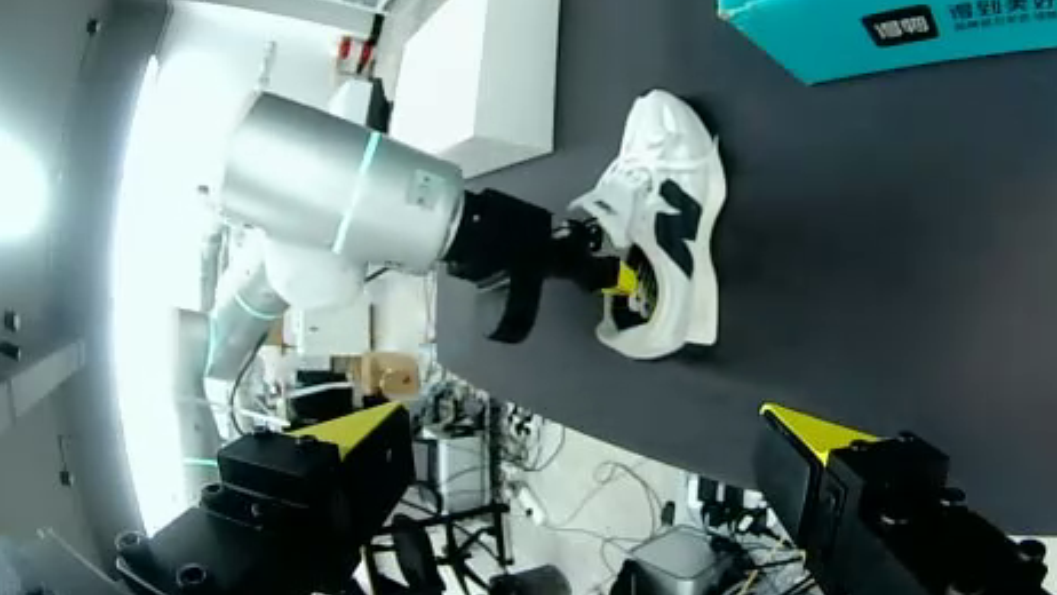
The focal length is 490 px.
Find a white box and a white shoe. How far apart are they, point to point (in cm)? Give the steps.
White box: at (479, 67), depth: about 64.4 cm
White shoe: at (657, 200), depth: about 46.6 cm
Gap across the image: about 30.3 cm
Depth gap = 64.4 - 46.6 = 17.8 cm
Straight-line distance = sqrt(gap across the image^2 + depth gap^2) = sqrt(30.3^2 + 17.8^2) = 35.1 cm
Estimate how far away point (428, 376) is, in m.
2.696
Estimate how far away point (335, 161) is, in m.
0.297
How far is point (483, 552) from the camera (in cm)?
213.8
